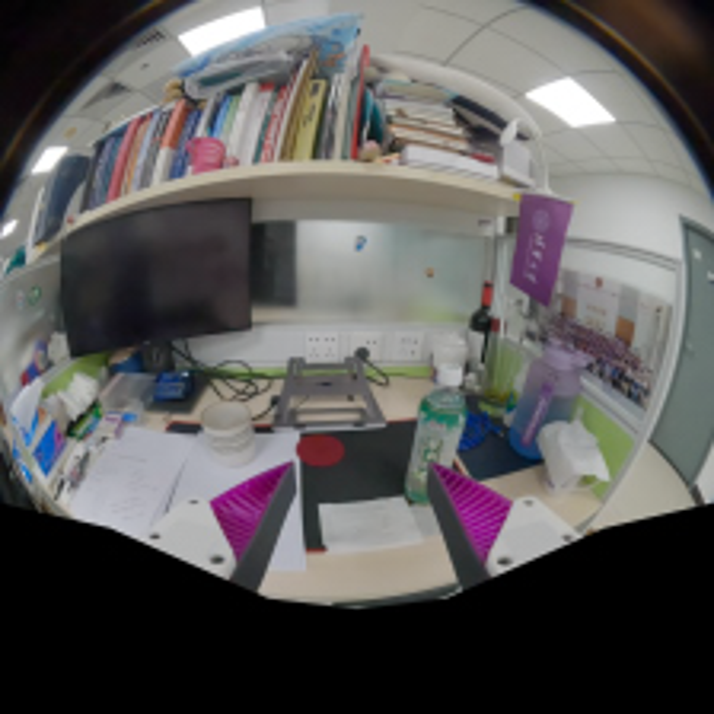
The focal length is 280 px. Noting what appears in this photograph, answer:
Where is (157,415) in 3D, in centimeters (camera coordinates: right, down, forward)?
(-46.9, 14.0, 51.7)

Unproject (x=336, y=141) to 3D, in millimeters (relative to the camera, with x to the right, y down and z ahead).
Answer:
(-38, -373, 378)

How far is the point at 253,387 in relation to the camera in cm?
68.1

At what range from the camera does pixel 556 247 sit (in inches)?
13.84

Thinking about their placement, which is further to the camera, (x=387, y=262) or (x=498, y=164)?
(x=387, y=262)

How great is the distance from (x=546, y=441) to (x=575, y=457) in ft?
0.253

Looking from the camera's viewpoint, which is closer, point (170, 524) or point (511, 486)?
point (170, 524)

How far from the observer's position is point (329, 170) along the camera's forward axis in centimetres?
37.4

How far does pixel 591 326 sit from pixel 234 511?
0.562 meters

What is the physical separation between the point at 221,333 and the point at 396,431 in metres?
0.461

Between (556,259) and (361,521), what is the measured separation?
20.09 inches

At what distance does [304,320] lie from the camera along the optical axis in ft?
2.359

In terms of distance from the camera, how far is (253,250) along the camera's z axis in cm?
63.2

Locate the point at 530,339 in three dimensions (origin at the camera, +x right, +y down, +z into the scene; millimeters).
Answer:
(405, -39, 563)

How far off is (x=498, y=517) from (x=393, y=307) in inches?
26.75

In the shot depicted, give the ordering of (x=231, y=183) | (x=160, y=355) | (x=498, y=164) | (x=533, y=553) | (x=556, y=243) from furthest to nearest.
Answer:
(x=160, y=355) > (x=498, y=164) > (x=231, y=183) > (x=556, y=243) > (x=533, y=553)

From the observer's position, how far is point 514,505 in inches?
3.55

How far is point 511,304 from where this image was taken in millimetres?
543

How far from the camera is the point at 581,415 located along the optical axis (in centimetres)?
35.7

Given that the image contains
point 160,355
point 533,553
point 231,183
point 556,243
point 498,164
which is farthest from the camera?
point 160,355

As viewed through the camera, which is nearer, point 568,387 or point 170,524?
point 170,524

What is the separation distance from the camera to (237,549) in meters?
0.070

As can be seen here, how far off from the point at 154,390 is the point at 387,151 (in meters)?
0.734
